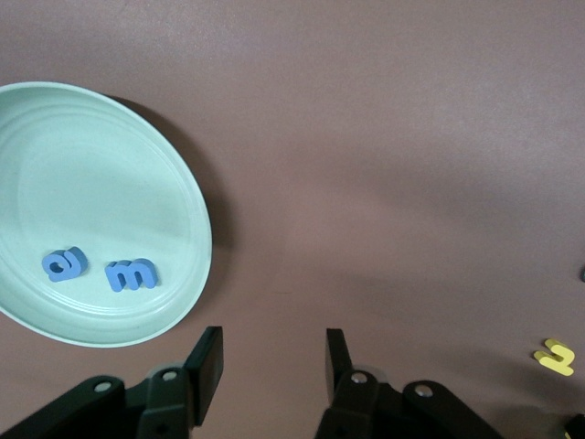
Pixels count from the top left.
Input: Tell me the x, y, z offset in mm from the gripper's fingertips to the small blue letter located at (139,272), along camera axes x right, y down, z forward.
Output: (-111, -24, 111)
